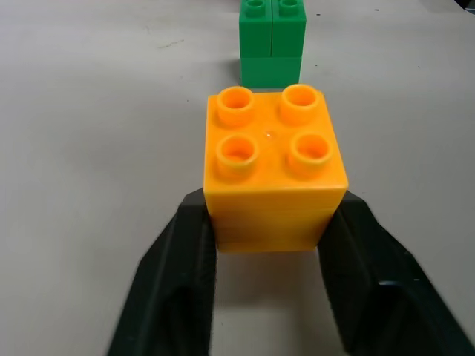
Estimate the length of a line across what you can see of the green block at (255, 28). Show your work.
Actual size ≈ 1.7 cm
Opposite edges: (239, 28), (272, 28)
Size in the image = 272 − 239 = 33 px
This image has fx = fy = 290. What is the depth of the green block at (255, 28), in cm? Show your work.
Depth = focal length × actual size ÷ size in the image = 290 × 1.7 ÷ 33 = 14.9 cm
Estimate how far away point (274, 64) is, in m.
0.162
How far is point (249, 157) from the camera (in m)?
0.070
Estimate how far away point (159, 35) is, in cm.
21.3
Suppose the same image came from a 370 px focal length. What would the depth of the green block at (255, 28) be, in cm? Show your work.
Depth = focal length × actual size ÷ size in the image = 370 × 1.7 ÷ 33 = 19.1 cm
